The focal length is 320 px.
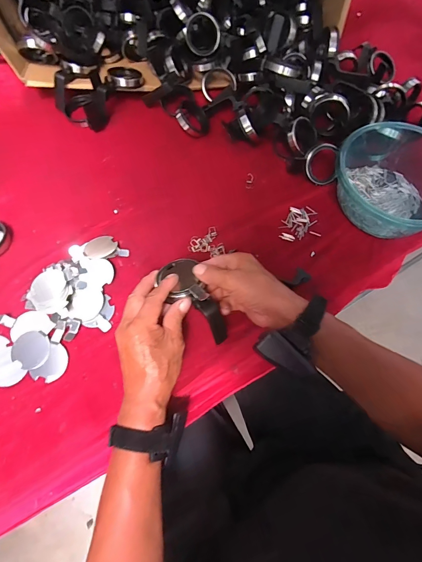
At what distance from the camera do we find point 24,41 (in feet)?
2.113

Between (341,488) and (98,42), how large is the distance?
2.938ft

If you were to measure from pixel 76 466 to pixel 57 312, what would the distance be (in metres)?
0.221

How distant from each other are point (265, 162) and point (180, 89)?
0.249m

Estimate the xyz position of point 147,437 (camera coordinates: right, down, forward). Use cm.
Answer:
(-7.0, 17.3, 37.1)

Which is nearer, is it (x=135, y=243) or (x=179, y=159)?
(x=135, y=243)

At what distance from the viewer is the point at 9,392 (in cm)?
48.2

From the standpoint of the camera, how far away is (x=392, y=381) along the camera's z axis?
353 mm

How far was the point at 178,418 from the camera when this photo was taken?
431mm

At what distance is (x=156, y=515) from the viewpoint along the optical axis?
0.357 m

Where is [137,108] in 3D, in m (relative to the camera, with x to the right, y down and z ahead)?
(-0.161, -0.382, 0.699)

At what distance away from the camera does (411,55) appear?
0.819m

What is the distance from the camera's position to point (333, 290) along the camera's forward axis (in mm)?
543

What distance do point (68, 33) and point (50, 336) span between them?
646 millimetres

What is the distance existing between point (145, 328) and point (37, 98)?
0.634 m

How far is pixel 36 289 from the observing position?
52.5 centimetres

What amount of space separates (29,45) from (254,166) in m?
0.513

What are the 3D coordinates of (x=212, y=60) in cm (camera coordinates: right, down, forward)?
(0.3, -47.0, 65.9)

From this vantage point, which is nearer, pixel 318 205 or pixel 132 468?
pixel 132 468

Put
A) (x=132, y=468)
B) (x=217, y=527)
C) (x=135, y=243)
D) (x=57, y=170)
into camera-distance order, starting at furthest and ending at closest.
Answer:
1. (x=57, y=170)
2. (x=135, y=243)
3. (x=217, y=527)
4. (x=132, y=468)

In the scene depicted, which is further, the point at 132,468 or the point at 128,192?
the point at 128,192

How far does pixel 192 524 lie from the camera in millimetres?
440

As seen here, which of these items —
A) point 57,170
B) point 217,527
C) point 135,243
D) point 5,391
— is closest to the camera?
point 217,527
